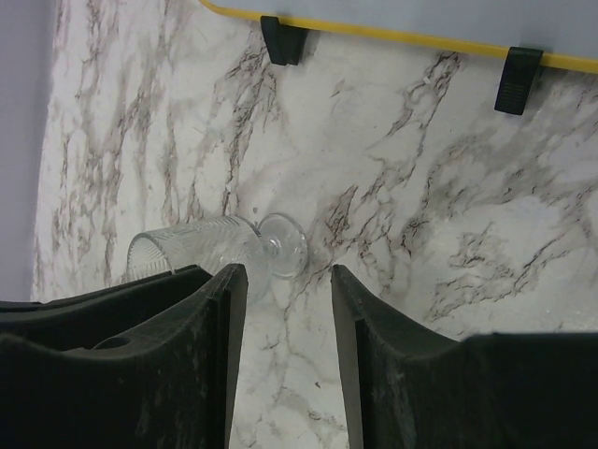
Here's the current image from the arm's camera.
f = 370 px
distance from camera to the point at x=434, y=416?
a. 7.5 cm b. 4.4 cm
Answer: b.
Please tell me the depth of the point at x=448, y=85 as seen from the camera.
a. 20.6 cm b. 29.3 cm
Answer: a.
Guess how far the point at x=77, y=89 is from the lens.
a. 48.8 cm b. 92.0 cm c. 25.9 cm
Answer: a.
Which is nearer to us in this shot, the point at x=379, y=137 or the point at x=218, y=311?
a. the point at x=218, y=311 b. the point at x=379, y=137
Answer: a.
